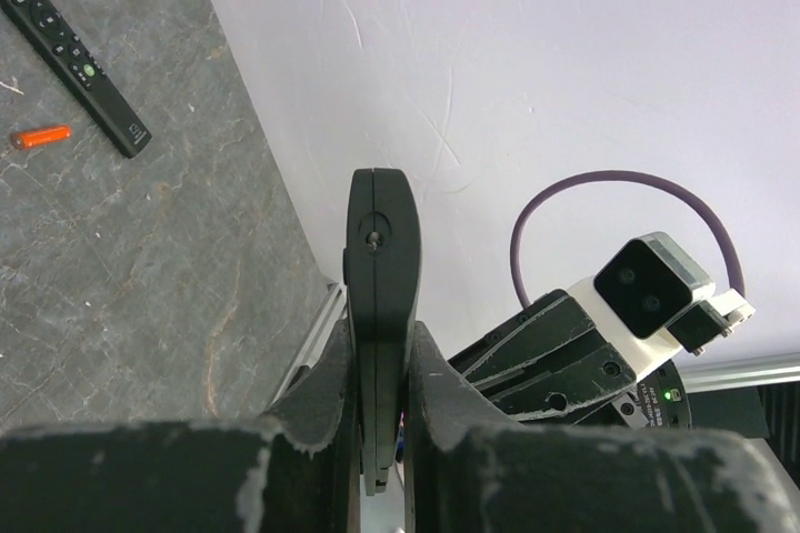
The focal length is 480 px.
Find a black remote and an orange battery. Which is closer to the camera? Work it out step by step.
Black remote: pixel (70, 54), depth ≈ 37.1 cm
Orange battery: pixel (28, 139), depth ≈ 32.7 cm
Compare the depths: 32.7 < 37.1
Closer to the camera: orange battery
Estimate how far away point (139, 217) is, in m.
0.42
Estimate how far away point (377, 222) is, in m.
0.09
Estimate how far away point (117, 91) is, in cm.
41.0
